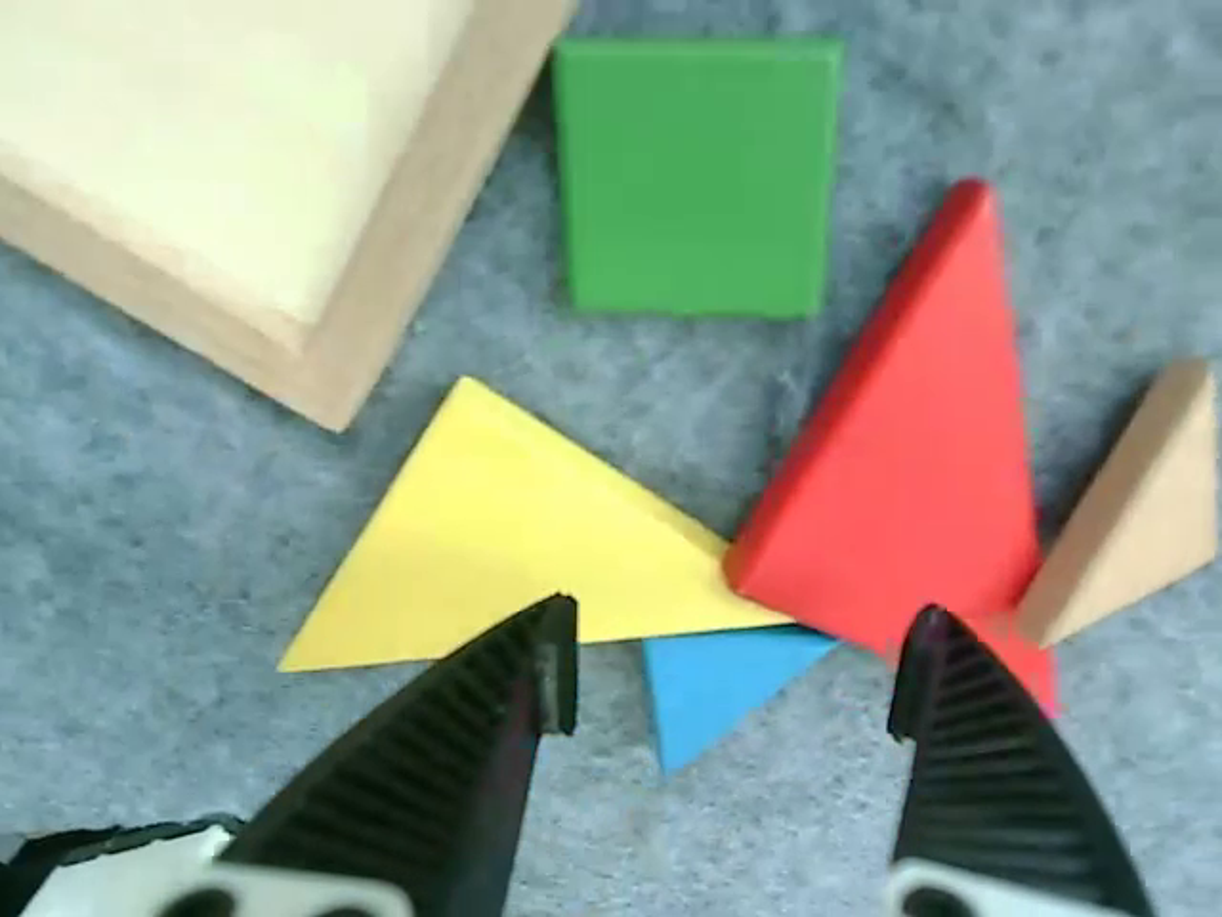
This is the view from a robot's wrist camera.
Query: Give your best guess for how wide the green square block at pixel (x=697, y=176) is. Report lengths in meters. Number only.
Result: 0.035
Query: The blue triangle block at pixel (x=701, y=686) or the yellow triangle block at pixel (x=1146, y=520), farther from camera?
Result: blue triangle block
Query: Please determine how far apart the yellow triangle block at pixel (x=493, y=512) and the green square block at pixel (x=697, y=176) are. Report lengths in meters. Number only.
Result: 0.059
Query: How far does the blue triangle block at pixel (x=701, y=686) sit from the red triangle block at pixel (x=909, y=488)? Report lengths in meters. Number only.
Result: 0.050
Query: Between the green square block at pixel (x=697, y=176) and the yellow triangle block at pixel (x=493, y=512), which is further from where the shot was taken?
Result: yellow triangle block
